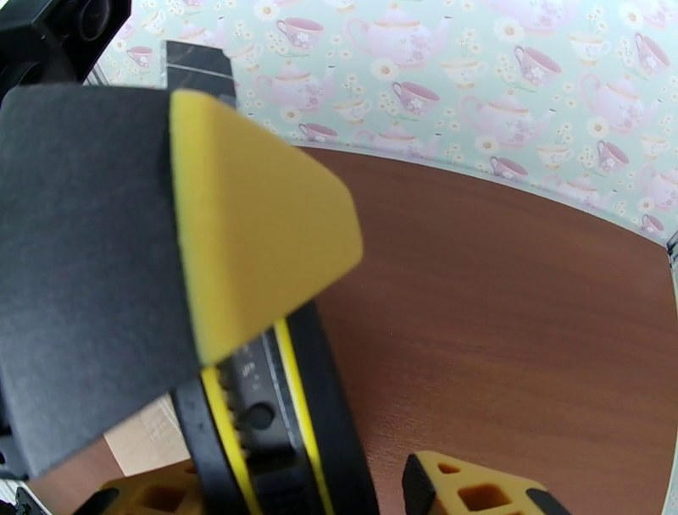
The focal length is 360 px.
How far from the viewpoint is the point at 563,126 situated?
0.379m

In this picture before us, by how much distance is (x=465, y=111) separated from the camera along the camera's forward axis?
435mm

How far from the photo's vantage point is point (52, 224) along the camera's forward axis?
1.16 inches

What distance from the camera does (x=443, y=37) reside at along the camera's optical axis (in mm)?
347

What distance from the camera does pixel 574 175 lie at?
43.7cm

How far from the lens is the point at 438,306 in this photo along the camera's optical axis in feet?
1.311

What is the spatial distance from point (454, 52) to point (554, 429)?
47.2cm

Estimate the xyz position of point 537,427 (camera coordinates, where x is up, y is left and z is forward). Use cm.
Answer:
(-15.9, -23.3, 31.5)

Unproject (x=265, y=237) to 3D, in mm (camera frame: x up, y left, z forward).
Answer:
(6, 8, 44)

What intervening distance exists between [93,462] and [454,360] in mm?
473

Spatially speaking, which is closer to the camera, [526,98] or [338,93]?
[526,98]

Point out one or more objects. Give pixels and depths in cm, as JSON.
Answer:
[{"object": "black-and-yellow box cutter", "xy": [271, 407], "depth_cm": 6.3}]

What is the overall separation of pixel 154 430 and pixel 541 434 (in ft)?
1.234

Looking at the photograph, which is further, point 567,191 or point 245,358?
point 567,191

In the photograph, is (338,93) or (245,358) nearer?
(245,358)

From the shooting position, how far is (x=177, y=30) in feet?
1.402

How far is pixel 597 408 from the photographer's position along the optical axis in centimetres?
30.8

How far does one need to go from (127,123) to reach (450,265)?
0.426 meters
